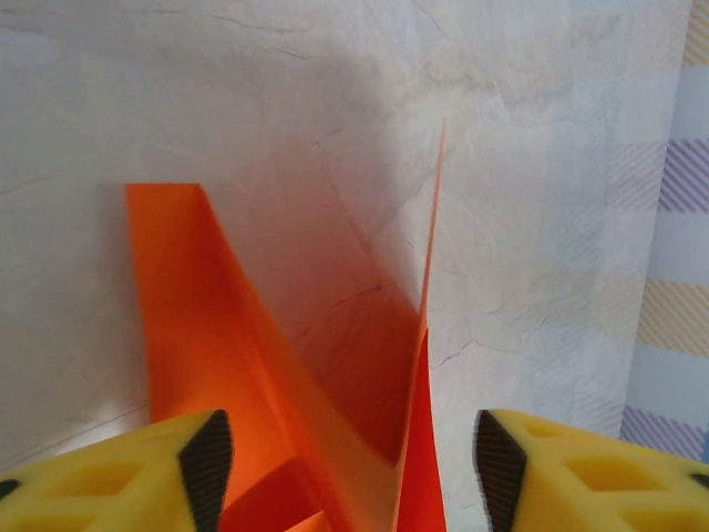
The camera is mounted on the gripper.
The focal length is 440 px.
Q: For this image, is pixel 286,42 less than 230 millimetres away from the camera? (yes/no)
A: Yes.
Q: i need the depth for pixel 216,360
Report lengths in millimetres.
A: 116 millimetres.
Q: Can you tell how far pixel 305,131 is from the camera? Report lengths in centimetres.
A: 12.7 centimetres.
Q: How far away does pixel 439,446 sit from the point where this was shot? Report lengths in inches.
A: 8.3 inches.
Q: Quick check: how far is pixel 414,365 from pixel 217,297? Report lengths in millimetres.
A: 101 millimetres.
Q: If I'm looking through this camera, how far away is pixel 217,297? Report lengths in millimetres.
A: 114 millimetres.
